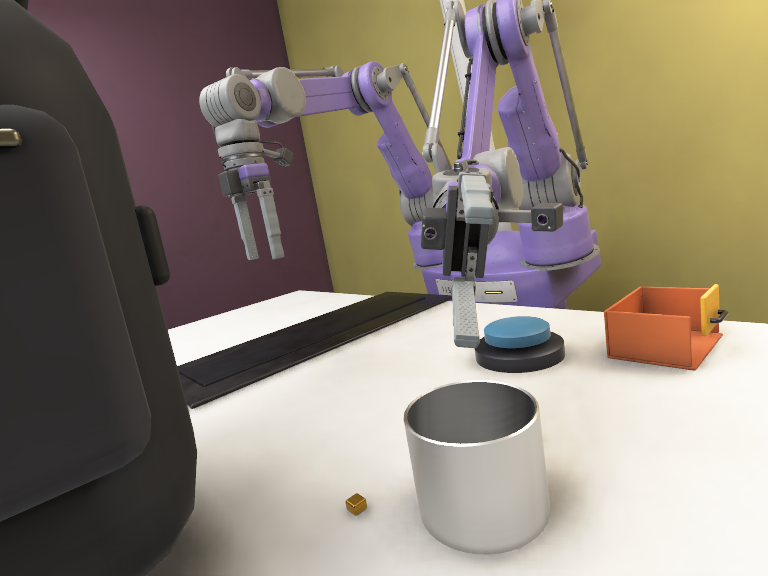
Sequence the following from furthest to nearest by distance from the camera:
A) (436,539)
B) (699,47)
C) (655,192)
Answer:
(655,192)
(699,47)
(436,539)

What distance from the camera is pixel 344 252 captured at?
2260 mm

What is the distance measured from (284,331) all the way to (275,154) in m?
0.401

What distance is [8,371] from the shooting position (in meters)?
0.207

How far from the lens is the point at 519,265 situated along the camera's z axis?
1.022m

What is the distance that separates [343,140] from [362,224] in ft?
1.287

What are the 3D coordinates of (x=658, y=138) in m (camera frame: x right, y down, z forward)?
(0.704, -0.383, 1.139)

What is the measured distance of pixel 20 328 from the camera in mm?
209

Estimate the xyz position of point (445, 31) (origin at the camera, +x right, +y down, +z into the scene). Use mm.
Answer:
(99, -415, 718)

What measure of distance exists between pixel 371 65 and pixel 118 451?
0.941m

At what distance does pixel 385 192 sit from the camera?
6.326ft

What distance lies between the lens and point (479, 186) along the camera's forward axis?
1.065 feet

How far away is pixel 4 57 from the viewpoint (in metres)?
0.238

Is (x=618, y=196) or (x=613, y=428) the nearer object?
(x=613, y=428)

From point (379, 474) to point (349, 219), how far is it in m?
1.816

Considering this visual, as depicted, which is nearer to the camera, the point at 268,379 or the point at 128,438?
the point at 128,438

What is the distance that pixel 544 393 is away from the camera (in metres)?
0.527

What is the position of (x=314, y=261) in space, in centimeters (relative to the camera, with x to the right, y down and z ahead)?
(-36.5, -13.9, 233.3)

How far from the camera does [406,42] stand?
1.643 m

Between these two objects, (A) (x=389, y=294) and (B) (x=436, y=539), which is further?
(A) (x=389, y=294)

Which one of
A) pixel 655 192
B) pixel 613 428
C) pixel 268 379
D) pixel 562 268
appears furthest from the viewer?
pixel 655 192

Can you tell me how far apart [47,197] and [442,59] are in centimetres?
62.0

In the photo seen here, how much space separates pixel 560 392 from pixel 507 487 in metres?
0.252
